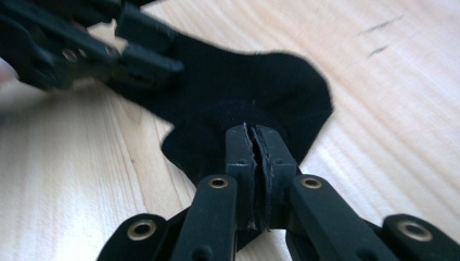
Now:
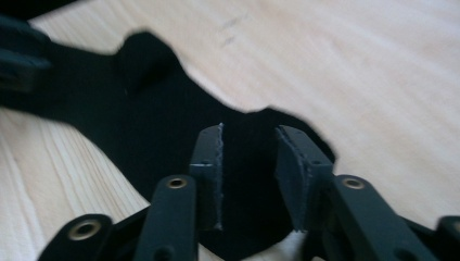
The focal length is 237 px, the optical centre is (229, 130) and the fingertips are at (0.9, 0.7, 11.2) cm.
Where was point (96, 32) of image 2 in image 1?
[212, 21]
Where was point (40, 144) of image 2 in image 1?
[155, 146]
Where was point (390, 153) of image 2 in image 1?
out of view
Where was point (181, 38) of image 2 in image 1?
[315, 42]
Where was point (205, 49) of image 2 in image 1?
[347, 59]
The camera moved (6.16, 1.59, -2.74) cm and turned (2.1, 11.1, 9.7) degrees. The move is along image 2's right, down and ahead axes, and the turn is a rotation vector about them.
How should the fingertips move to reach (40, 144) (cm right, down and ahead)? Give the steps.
Match in image 1: (155, 146)
Lens distortion: small
Corrected for the turn = (155, 146) rotated by (-2.1, -11.1, -9.7) degrees = (105, 174)
Disparity in x = 105 - 40 = 65 px
Pixels from centre = 105 - 229 = -124 px
Depth = (focal length * move right - pixels from centre * move ahead) / disparity = (237 * 6.16 - (-124) * (-2.74)) / 65 = (1459.92 - 339.76) / 65 = 1120.16 / 65 = 17.2 cm
Right of the camera: about -13.9 cm
Down from the camera: about 1.0 cm
From the fingertips = (right, down, depth) - fingertips = (-13.9, 1.0, 17.2) - (0.9, 0.7, 11.2) = (-14.8, 0.3, 6.0) cm
Is that point where the fingertips would close? no
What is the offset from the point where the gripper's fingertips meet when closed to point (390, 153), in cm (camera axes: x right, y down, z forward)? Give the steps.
Match in image 1: out of view, so can't triangulate
Depth: about 14.4 cm
Right of the camera: about 9.9 cm
Down from the camera: about 1.5 cm
From the fingertips = (right, down, depth) - fingertips = (9.9, 1.5, 14.4) - (0.9, 0.7, 11.2) = (9.0, 0.8, 3.2) cm
Is that point where the fingertips would close? no
